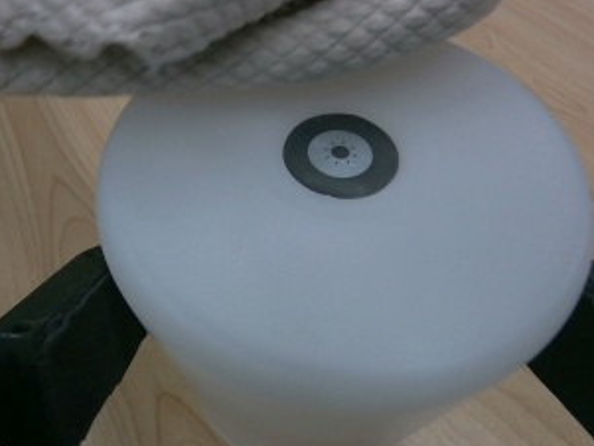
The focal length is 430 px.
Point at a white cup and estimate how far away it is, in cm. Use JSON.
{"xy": [338, 310], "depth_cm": 5.0}
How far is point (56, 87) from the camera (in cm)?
7.5
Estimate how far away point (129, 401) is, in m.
0.161
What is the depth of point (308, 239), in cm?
5.4
